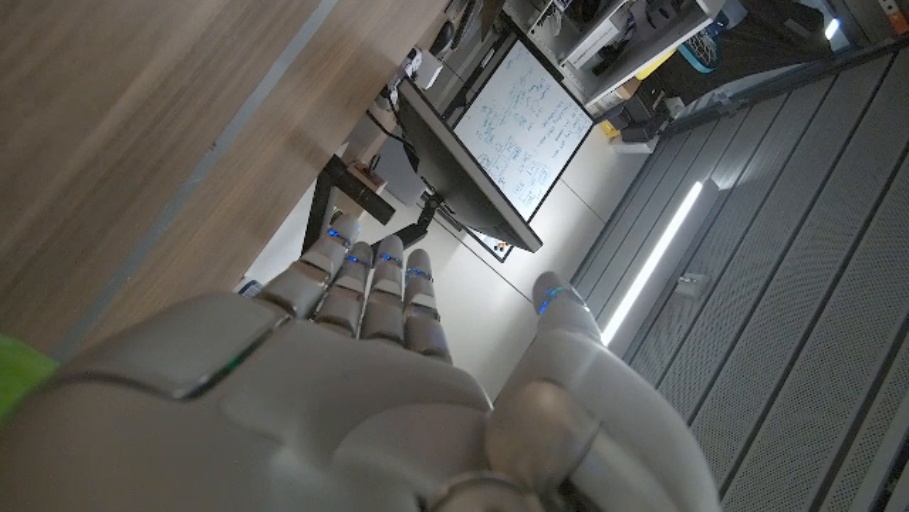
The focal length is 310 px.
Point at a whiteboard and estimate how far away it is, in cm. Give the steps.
Pixel: (521, 128)
Edges: (476, 97), (567, 162)
Size in pixels = sqrt((567 - 476)^2 + (162 - 97)^2) = 112 px
Physical size ≈ 74.2 cm
Depth = focal length * physical size / size in pixels = 310 * 74.2 / 112 = 205.4 cm
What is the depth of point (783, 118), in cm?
170.3
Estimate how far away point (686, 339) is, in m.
1.506
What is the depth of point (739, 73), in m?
1.689
